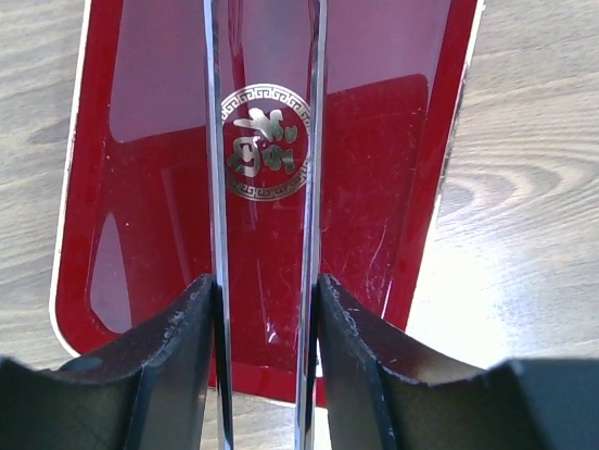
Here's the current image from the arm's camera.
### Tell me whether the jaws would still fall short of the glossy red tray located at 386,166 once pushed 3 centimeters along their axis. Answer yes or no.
yes

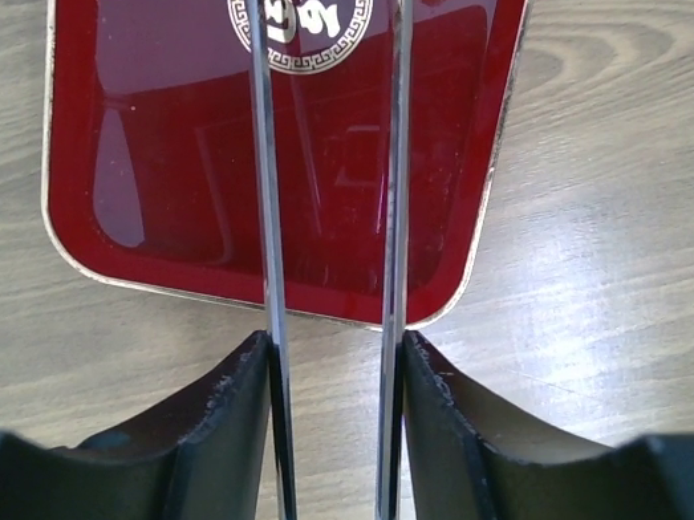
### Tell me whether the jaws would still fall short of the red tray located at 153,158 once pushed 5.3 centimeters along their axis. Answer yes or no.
yes

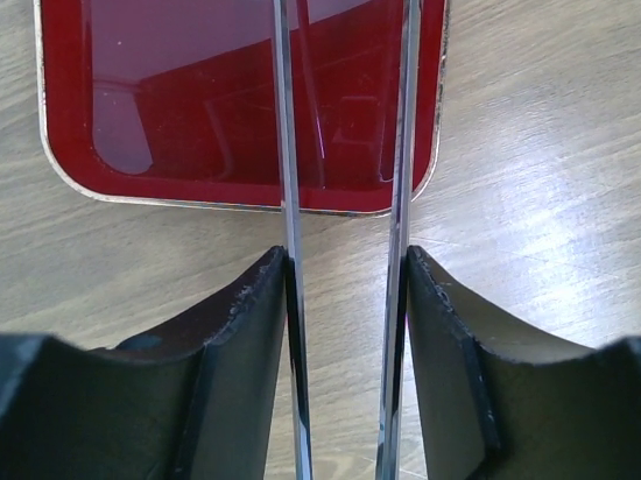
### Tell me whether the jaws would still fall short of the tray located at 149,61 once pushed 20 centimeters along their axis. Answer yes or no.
no

